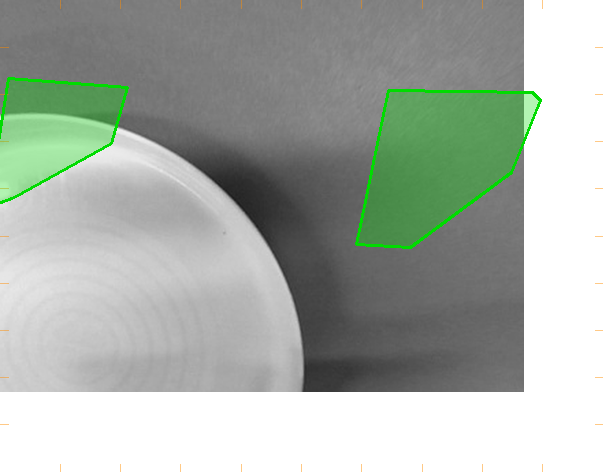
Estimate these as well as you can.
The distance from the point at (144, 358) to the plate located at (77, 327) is three centimetres.
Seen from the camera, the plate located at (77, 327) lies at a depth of twenty-two centimetres.
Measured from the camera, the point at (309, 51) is twenty centimetres away.
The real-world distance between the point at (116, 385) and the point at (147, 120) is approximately eleven centimetres.
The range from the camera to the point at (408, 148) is twenty centimetres.
